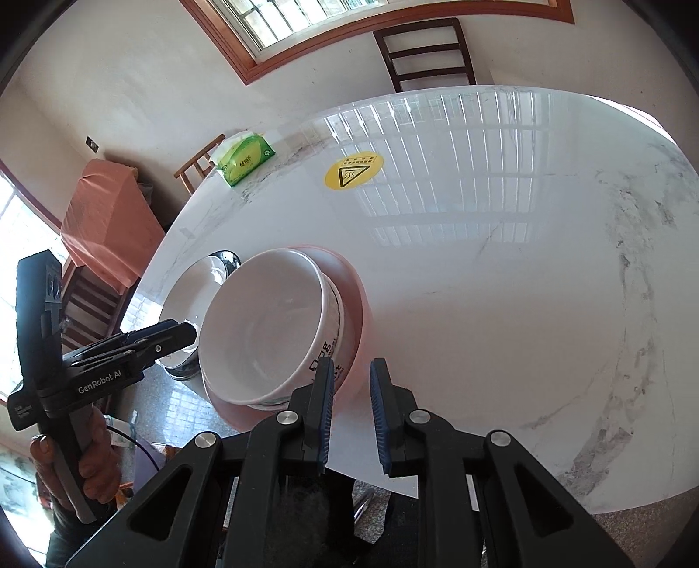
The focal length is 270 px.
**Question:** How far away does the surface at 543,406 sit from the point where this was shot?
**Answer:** Approximately 15.1 centimeters.

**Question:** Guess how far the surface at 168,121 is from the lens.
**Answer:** 118.8 centimeters or so.

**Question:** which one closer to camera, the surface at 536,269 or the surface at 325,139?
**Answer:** That's the surface at 536,269.

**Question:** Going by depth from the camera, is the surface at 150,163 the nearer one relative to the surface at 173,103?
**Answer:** No

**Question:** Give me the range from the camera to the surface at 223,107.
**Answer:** Roughly 111.0 centimeters from the viewpoint.

